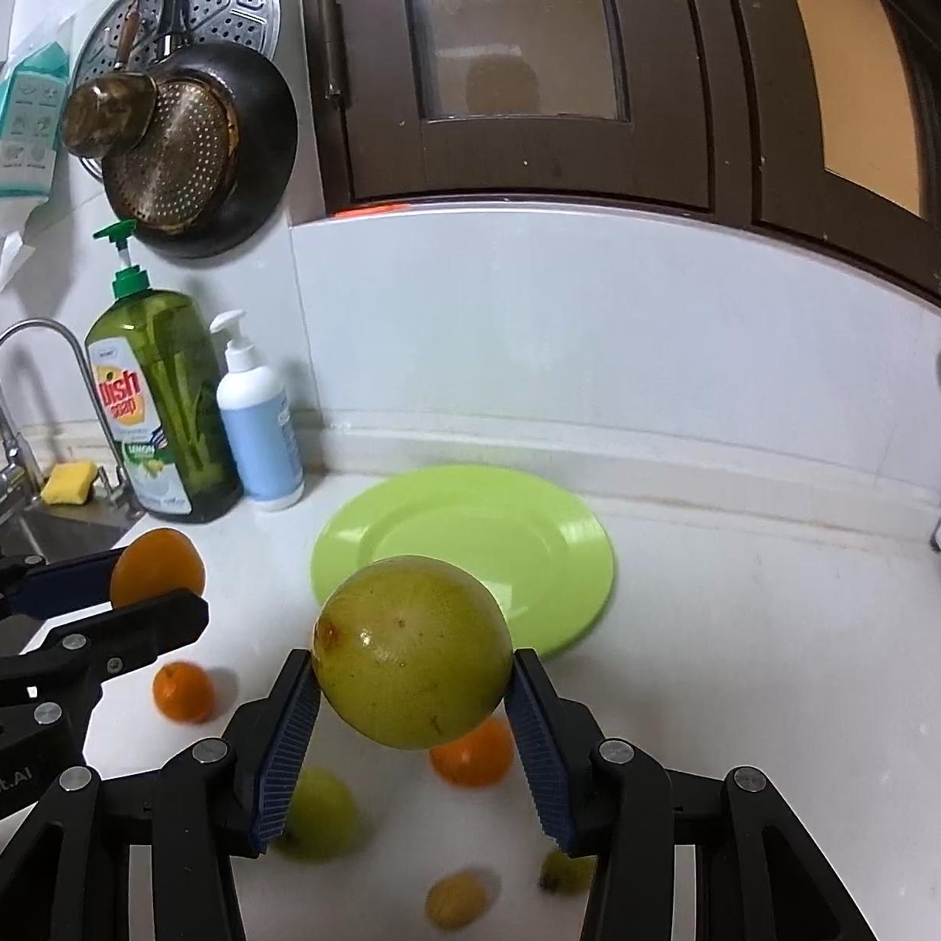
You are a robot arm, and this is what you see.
Query: Scanning the photo from its left edge to its right, does the centre come before or after the green dish-soap bottle at pixel [149, 347]?
Result: After.
Query: After spinning the image a half circle, would the orange fruit at pixel [162, 562] lie right or left of centre?
Result: Right.
Query: If an object at the centre and the green dish-soap bottle at pixel [149, 347] were listed from left to right, would the green dish-soap bottle at pixel [149, 347] be listed before or after the centre object?
Result: Before.
Query: Assuming they are the same real size, which would fill more of this camera's frame, the dish soap bottle at pixel [252, 402] or the orange fruit at pixel [162, 562]?
Result: The orange fruit.
Query: If this photo were converted to a disparity image with closer points shown lighter, which would be lighter, the dish soap bottle at pixel [252, 402] or the orange fruit at pixel [162, 562]?
Result: The orange fruit.
